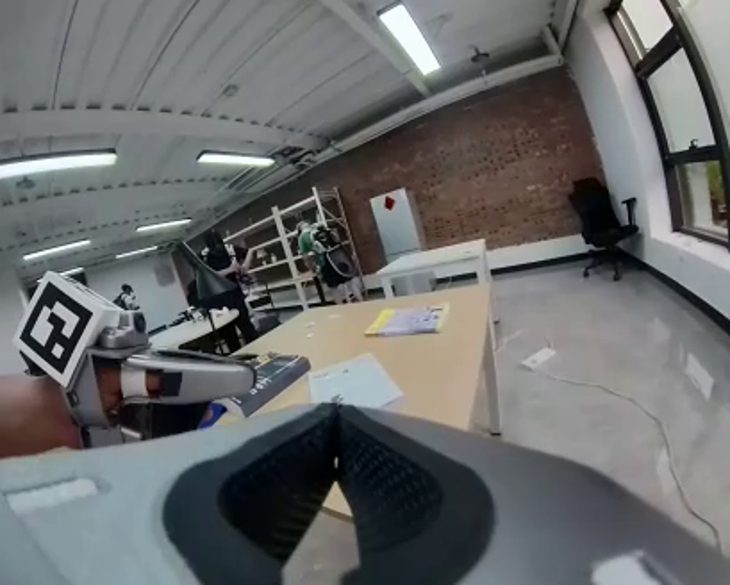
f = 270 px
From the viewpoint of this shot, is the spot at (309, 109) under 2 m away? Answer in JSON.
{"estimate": false}
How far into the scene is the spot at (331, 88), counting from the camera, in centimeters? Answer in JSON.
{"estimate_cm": 270.0}
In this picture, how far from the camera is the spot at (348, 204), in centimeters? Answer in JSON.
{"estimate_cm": 449.2}
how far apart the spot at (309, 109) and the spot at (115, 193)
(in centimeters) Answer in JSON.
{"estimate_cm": 323.1}
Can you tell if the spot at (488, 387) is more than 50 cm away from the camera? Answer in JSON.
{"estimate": true}
